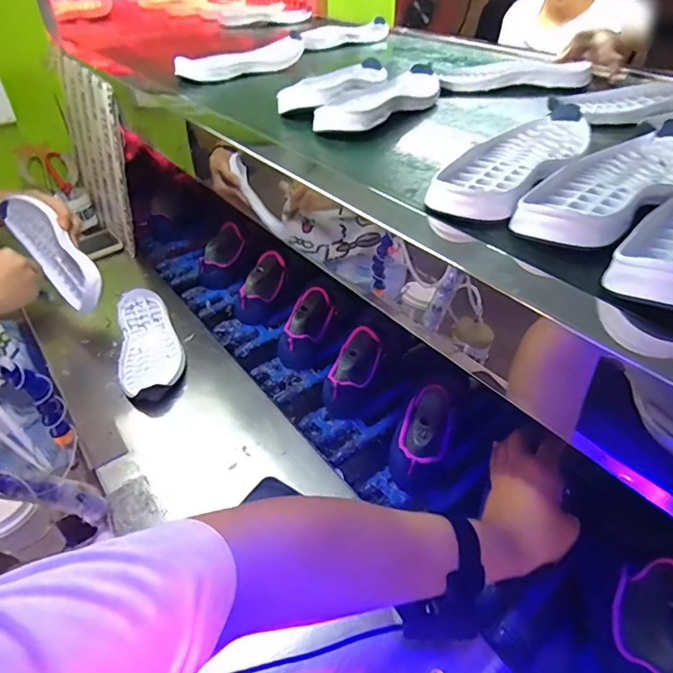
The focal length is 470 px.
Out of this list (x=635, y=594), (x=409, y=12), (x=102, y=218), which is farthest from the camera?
(x=409, y=12)

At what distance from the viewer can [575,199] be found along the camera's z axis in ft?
1.34

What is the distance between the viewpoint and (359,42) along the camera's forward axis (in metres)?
1.06

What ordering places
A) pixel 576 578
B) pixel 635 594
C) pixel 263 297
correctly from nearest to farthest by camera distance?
pixel 635 594 < pixel 576 578 < pixel 263 297

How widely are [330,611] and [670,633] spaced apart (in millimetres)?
316

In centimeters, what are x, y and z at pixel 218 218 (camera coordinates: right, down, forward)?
(-30.9, -30.9, 123.3)

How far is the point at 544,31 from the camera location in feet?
4.58

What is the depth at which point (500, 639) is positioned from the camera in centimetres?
50.4

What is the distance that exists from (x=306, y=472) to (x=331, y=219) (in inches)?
28.15

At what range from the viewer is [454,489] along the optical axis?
2.069 feet

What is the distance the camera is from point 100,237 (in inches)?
45.23

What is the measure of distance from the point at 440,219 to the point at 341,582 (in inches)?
12.07

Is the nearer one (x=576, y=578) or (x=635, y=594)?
(x=635, y=594)

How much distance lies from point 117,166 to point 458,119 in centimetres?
67.7

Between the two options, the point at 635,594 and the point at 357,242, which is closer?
the point at 635,594

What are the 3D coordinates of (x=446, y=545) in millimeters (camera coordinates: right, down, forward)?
(86, 163, 369)

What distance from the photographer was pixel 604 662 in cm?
47.3

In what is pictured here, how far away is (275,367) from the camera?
2.663 ft

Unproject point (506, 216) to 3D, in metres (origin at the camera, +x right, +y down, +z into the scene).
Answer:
(0.143, -0.101, 0.398)

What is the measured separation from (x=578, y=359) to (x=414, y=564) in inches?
11.25

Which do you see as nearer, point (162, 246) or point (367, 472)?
point (367, 472)

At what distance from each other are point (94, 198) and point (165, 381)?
0.65m

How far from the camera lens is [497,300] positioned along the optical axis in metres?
0.91
